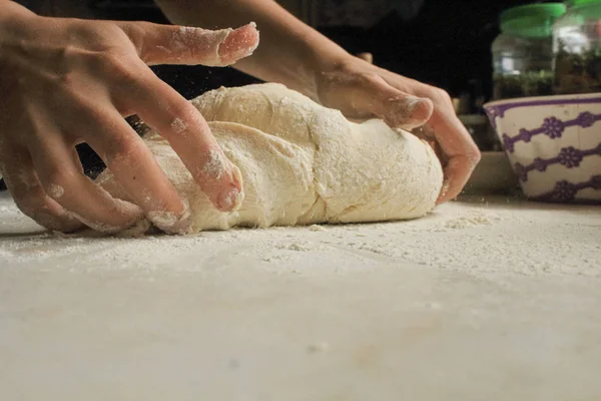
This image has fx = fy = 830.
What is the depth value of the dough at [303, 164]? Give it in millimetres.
I'd estimate 572 millimetres.
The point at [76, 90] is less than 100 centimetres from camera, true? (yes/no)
yes
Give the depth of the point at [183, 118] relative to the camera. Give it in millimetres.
The point at [183, 118] sits about 487 millimetres away.
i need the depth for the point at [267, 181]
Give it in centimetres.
Close to 56.6 centimetres.
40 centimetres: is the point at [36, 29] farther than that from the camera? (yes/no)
yes
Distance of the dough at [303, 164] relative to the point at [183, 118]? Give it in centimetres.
11.3 centimetres or so.
